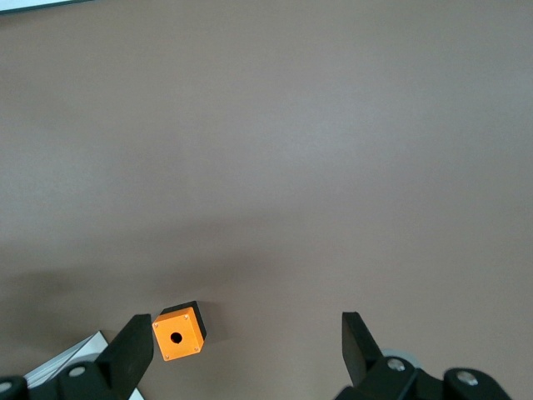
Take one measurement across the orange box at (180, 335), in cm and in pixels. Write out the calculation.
Actual size ≈ 9.7 cm
Endpoints: (172, 306), (186, 355)
Apparent size = sqrt((186 - 172)^2 + (355 - 306)^2) = 51 px
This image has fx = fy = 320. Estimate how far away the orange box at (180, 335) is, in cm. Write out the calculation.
Distance from the camera = focal length * actual size / apparent size = 320 * 9.7 / 51 = 60.9 cm
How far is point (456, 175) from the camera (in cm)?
61.2
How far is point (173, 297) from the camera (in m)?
0.648
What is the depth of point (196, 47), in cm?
59.6
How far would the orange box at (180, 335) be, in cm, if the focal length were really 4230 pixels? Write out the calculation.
Distance from the camera = focal length * actual size / apparent size = 4230 * 9.7 / 51 = 804.5 cm
